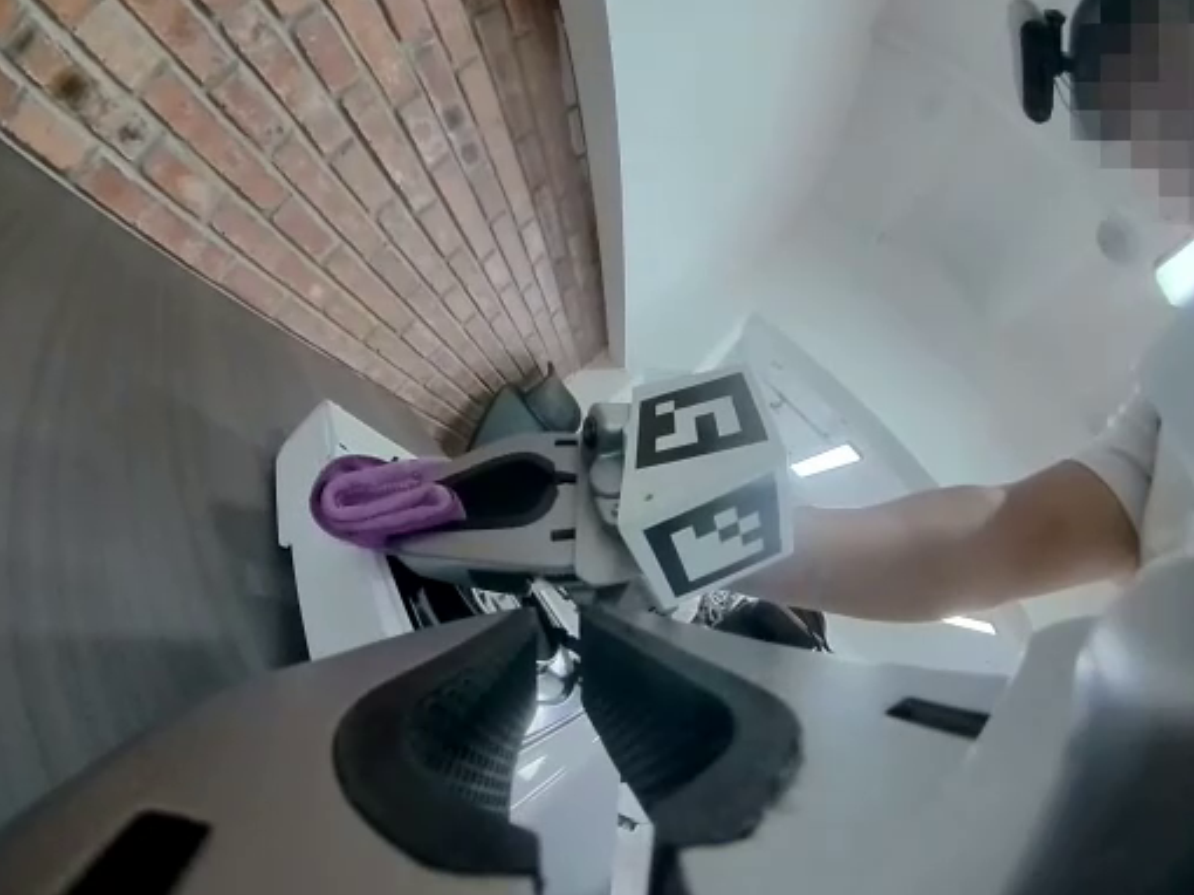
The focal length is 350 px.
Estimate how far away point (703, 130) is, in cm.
64.4
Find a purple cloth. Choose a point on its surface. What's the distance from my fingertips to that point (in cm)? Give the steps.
Where the fingertips would meet: at (574, 599), depth ~ 11.0 cm
Purple cloth: at (366, 502), depth ~ 16.7 cm
Ahead = object depth - fingertip depth = 16.7 - 11.0 = 5.7 cm
Right of the fingertips ~ -10.1 cm
Down from the fingertips ~ -2.0 cm
Total distance = sqrt(ahead**2 + right**2 + down**2) = sqrt(5.7**2 + (-10.1)**2 + (-2.0)**2) = 11.8 cm
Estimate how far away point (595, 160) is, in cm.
62.7
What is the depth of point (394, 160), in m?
0.444
